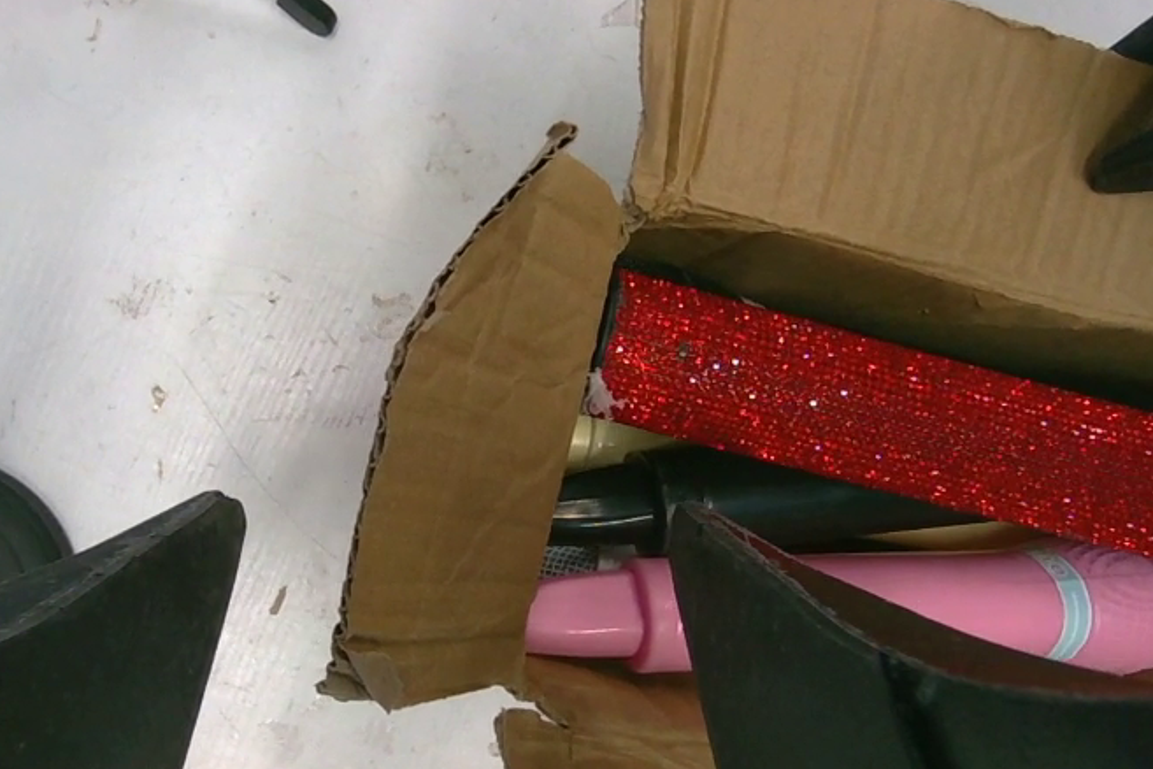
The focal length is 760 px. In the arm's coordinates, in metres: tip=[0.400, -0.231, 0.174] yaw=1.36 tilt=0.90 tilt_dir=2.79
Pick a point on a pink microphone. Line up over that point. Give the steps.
Pink microphone: pixel (1094, 608)
Where the gripper would land: (449, 512)
Offset right in the picture ≈ 0.200 m
Offset up in the picture ≈ -0.035 m
Picture right, in the arm's axes = (cos(yaw), sin(yaw)) = (cos(1.36), sin(1.36)) = (0.209, 0.978)
Picture up, in the arm's axes = (-sin(yaw), cos(yaw)) = (-0.978, 0.209)
Move = offset right · picture right + offset up · picture up = 0.200 · (0.209, 0.978) + (-0.035) · (-0.978, 0.209) = (0.076, 0.188) m
Target = tip + move = (0.400, -0.231) + (0.076, 0.188) = (0.476, -0.043) m
Length of the move = √(0.076² + 0.188²) = 0.203 m
Lined up already (within 0.02 m)? 0.203 ≥ 0.02, so no
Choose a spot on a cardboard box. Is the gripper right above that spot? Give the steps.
Cardboard box: pixel (873, 130)
Where the gripper would land: (449, 512)
Offset right in the picture ≈ 0.109 m
Offset up in the picture ≈ 0.093 m
Picture right, in the arm's axes = (cos(yaw), sin(yaw)) = (cos(1.36), sin(1.36)) = (0.209, 0.978)
Picture up, in the arm's axes = (-sin(yaw), cos(yaw)) = (-0.978, 0.209)
Move = offset right · picture right + offset up · picture up = 0.109 · (0.209, 0.978) + 0.093 · (-0.978, 0.209) = (-0.068, 0.126) m
Target = tip + move = (0.400, -0.231) + (-0.068, 0.126) = (0.332, -0.105) m
Length of the move = √((-0.068)² + 0.126²) = 0.143 m
Lined up (within 0.02 m)? 0.143 ≥ 0.02, so no
